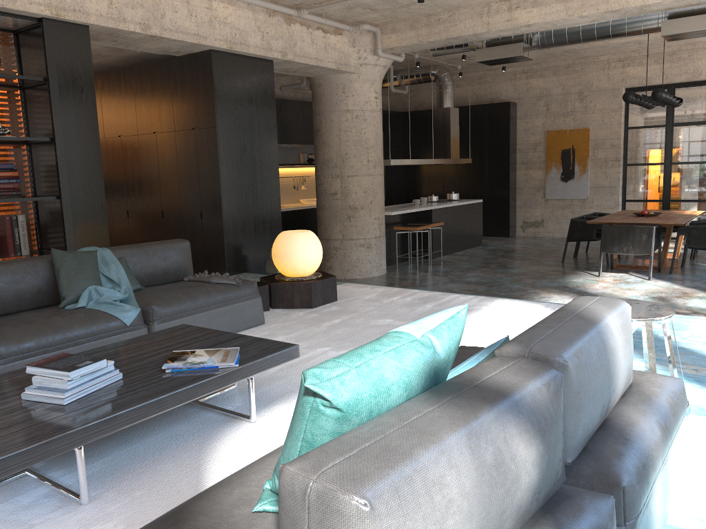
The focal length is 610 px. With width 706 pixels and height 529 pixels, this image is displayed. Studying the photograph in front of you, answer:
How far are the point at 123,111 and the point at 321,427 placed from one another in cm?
757

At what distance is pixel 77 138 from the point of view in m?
5.54

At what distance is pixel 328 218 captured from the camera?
932 cm

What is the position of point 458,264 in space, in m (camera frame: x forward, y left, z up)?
(10.30, -1.77, -0.01)

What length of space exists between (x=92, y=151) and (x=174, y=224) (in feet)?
6.61

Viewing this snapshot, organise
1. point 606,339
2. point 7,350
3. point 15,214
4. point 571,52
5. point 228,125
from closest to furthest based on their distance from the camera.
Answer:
point 606,339, point 7,350, point 15,214, point 228,125, point 571,52

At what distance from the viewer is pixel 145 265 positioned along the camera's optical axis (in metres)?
4.55

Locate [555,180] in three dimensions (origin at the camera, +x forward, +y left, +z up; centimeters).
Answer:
(1351, -447, 185)

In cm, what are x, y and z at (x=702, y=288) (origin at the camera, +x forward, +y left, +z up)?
(773, -442, -31)

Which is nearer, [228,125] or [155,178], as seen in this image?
[228,125]

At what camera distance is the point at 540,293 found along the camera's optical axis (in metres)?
7.82

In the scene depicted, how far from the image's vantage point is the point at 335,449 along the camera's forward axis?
1106 millimetres

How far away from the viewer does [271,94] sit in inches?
299

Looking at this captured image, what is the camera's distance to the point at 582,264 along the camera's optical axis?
9.94 meters

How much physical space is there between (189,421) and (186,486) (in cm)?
64

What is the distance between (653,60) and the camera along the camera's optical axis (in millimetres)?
12082

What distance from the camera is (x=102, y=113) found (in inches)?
320

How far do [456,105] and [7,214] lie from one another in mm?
11142

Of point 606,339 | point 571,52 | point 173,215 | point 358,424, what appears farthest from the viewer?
point 571,52

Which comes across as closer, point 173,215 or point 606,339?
point 606,339

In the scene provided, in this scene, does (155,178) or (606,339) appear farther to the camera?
(155,178)

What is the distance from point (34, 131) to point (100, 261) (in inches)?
88.6

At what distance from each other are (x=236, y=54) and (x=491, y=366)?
6398 mm
